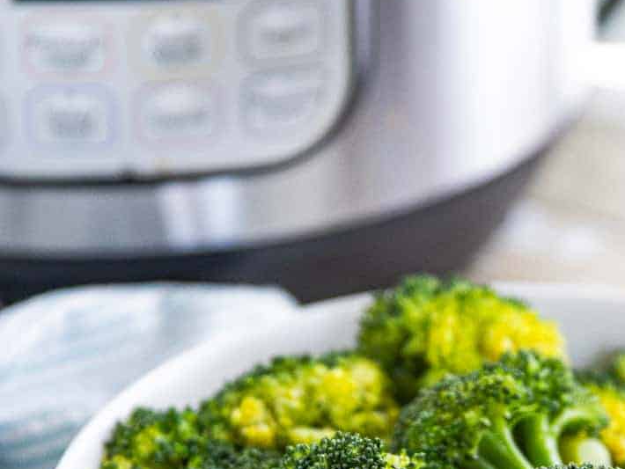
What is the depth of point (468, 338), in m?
0.571
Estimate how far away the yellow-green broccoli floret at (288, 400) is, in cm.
55.2
